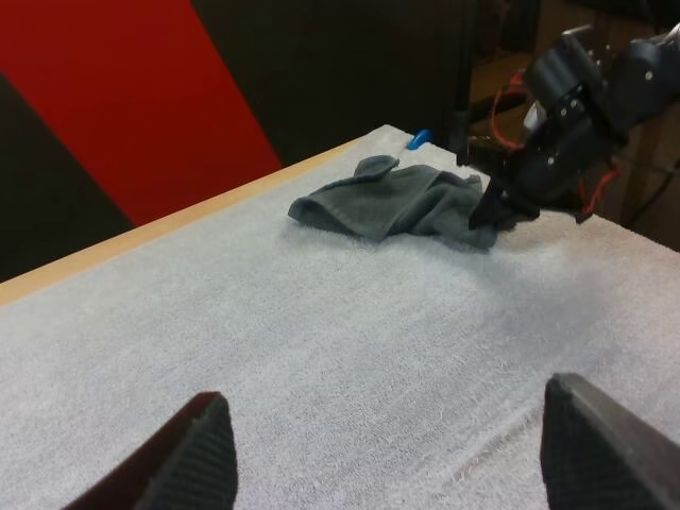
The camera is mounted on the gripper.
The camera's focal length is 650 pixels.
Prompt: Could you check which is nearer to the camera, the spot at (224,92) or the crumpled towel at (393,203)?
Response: the crumpled towel at (393,203)

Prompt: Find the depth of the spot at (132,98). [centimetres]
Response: approx. 99.5cm

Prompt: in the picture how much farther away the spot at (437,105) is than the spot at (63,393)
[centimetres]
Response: approx. 89.6cm

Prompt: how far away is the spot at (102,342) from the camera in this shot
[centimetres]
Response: approx. 60.8cm

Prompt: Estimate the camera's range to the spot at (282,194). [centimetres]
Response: approx. 82.1cm

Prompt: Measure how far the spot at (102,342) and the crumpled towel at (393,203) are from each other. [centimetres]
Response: approx. 34.7cm

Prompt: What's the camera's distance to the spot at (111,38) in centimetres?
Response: approx. 92.9cm

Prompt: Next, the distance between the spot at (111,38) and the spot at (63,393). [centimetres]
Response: approx. 57.8cm

